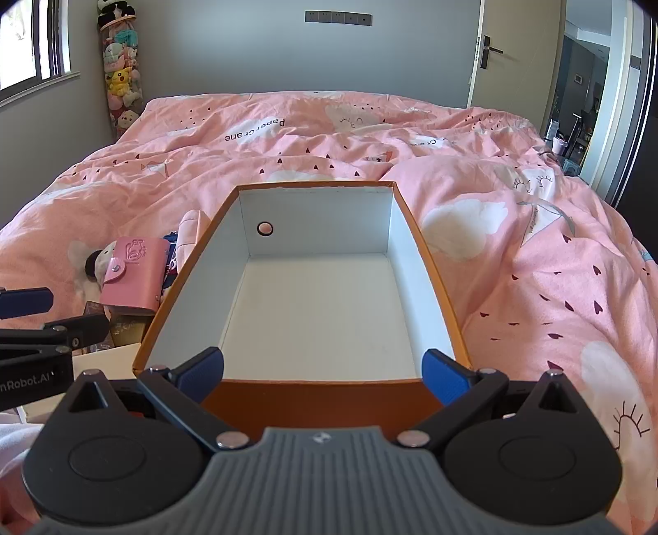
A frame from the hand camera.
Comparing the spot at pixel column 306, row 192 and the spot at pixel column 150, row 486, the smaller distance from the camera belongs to the spot at pixel column 150, row 486.
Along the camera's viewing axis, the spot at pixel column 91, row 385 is 2.6 inches out.
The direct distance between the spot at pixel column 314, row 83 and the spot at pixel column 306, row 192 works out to 70.6 inches.
